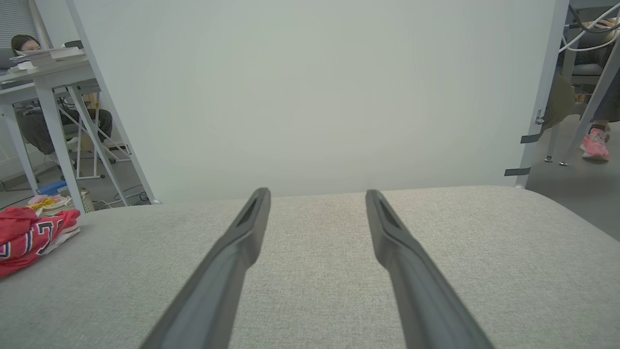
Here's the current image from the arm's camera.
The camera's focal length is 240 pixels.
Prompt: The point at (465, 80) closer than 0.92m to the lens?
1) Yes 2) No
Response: 1

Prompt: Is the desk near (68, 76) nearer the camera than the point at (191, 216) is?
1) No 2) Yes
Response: 1

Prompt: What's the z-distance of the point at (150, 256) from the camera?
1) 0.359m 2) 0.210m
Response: 1

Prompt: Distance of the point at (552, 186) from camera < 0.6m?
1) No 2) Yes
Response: 1

